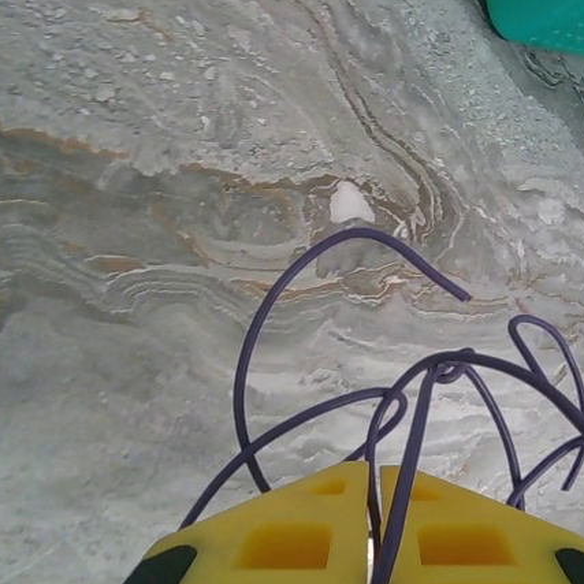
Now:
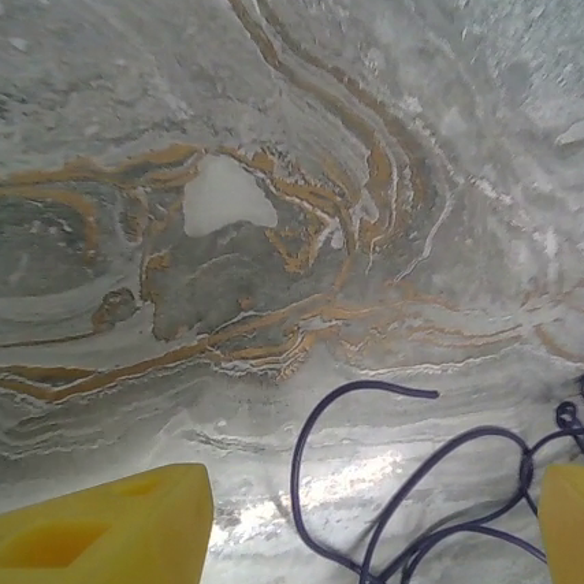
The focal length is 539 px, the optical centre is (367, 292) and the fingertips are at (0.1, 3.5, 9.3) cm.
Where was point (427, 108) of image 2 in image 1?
[447, 165]
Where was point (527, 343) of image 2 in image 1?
[511, 309]
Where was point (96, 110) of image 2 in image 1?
[292, 154]
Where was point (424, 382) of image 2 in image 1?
[454, 323]
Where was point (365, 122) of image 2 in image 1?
[416, 170]
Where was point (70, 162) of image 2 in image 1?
[281, 178]
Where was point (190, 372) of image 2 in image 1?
[333, 297]
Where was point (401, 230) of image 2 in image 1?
[437, 231]
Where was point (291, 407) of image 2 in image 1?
[383, 326]
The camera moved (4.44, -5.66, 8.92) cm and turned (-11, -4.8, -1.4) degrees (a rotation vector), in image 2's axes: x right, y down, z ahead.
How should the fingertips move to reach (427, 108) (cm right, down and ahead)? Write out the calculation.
In image 1: (447, 165)
Lens distortion: small
With the camera's turn undone = (447, 165) rotated by (11, 4.8, 1.4) degrees = (506, 49)
Parallax in x = 506 − 427 = 79 px
Pixels from centre = 506 − 367 = 139 px
Depth = (focal length × move right − pixels from centre × move ahead) / parallax = (539 × 4.44 − 139 × 8.92) / 79 = (2393.16 − 1239.88) / 79 = 1153.28 / 79 = 14.6 cm
Right of the camera = (x − centre x) × depth / focal length = (427 − 367) × 14.6 / 539 = 1.6 cm
Down from the camera = (y − centre y) × depth / focal length = (108 − 292) × 14.6 / 539 = -5.0 cm
Offset = (right, down, depth) − fingertips = (1.6, -5.0, 14.6) − (0.1, 3.5, 9.3) = (1.5, -8.5, 5.3) cm
Between the fingers? no
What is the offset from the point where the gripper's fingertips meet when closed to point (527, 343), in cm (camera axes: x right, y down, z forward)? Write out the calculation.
In image 1: (511, 309)
Lens distortion: small
With the camera's turn undone = (511, 309) rotated by (11, 4.8, 1.4) degrees = (564, 208)
Parallax in y = 208 − 343 = -135 px
Pixels from centre = 208 − 292 = -84 px
Depth = (focal length × move down − pixels from centre × move ahead) / parallax = (539 × (-5.66) − (-84) × 8.92) / (-135) = (-3050.74 − (-749.28)) / (-135) = -2301.46 / (-135) = 17.0 cm
Right of the camera = (x − centre x) × depth / focal length = (527 − 367) × 17.0 / 539 = 5.0 cm
Down from the camera = (y − centre y) × depth / focal length = (343 − 292) × 17.0 / 539 = 1.6 cm
Offset = (right, down, depth) − fingertips = (5.0, 1.6, 17.0) − (0.1, 3.5, 9.3) = (4.9, -1.9, 7.7) cm
Between the fingers? no
